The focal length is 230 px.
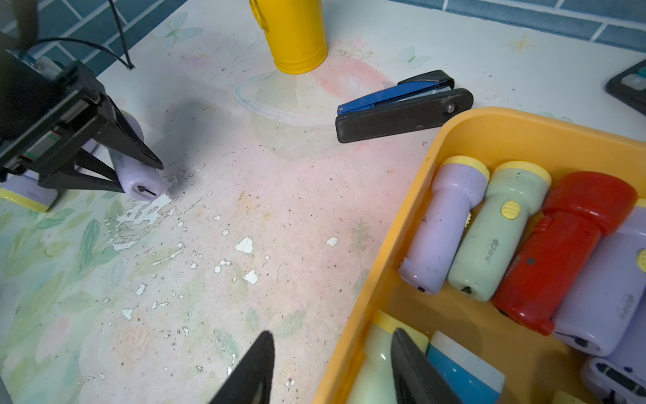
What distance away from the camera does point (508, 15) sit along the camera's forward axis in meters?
0.364

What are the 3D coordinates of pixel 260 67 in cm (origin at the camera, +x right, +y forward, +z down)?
(-11.2, 38.9, -22.6)

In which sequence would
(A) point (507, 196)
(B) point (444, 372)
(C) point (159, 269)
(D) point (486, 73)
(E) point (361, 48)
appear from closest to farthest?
(B) point (444, 372), (A) point (507, 196), (C) point (159, 269), (D) point (486, 73), (E) point (361, 48)

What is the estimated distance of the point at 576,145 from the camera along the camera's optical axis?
0.615 ft

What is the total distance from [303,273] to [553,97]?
0.376m

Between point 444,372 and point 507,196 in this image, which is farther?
point 507,196

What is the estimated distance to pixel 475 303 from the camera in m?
0.206

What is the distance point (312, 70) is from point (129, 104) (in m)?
0.326

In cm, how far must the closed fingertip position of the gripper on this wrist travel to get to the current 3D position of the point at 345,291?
13.9

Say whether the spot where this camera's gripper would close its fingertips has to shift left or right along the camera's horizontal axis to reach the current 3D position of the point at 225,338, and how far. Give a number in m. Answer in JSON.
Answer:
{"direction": "left", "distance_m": 0.101}

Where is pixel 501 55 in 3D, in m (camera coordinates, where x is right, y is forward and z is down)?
(0.256, 0.331, -0.210)

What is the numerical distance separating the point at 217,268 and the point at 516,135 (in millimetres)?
323

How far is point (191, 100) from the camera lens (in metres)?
0.378

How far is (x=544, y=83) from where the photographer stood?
0.301 meters

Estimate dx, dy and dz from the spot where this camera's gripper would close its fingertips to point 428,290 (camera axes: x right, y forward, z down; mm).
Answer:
(87, 99, 14)

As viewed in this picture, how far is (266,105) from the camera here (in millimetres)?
354

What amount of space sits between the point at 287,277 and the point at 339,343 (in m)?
0.109

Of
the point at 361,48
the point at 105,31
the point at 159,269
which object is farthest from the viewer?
the point at 105,31

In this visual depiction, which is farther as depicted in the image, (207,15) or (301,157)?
(207,15)

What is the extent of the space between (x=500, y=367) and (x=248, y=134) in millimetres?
369

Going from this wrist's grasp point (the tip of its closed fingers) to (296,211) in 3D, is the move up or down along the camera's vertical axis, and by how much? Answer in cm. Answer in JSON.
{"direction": "up", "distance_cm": 4.7}

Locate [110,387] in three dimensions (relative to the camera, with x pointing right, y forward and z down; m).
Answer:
(-0.214, 0.225, 0.165)

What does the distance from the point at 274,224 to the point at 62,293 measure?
267 millimetres

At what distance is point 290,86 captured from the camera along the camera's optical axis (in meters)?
0.363

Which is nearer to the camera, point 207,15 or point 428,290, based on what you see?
point 428,290

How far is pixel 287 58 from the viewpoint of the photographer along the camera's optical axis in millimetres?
345

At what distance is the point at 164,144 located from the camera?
1.137 ft
